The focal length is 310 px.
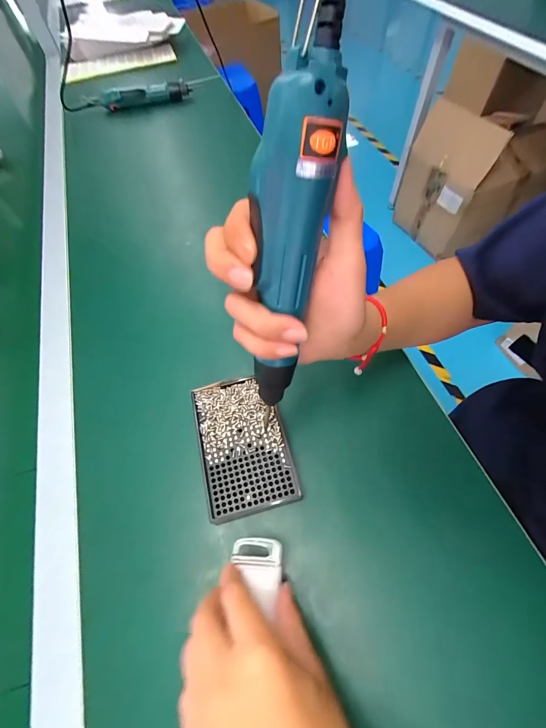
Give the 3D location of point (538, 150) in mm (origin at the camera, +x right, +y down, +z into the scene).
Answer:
(908, -731, 1067)

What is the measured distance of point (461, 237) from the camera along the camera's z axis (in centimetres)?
126.3

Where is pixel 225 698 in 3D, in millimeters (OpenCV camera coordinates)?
(-25, 176, 164)

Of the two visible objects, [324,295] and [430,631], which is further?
[430,631]

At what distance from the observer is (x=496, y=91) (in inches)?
44.78

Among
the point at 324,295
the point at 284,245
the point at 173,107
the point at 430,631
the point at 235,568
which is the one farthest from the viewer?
the point at 173,107

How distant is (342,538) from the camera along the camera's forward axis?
31.1 cm

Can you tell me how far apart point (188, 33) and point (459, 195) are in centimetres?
98.4

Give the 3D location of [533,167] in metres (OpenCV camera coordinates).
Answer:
(0.904, -0.683, 1.081)

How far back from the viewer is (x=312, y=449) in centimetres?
34.0

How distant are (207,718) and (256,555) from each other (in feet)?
0.336

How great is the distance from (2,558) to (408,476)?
69.6cm

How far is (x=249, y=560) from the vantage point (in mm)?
256

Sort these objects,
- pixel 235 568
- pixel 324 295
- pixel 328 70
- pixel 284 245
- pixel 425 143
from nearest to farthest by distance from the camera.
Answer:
1. pixel 328 70
2. pixel 284 245
3. pixel 324 295
4. pixel 235 568
5. pixel 425 143

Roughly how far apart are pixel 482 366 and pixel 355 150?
4.672ft

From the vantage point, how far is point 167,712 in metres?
0.255

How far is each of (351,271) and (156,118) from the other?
2.802ft

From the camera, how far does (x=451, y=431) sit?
339mm

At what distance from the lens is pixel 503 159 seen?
101.6cm

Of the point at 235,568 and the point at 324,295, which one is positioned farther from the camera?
the point at 235,568

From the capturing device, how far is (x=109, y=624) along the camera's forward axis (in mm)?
281

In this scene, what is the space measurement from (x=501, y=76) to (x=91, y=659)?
70.38 inches

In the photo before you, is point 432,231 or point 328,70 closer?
point 328,70
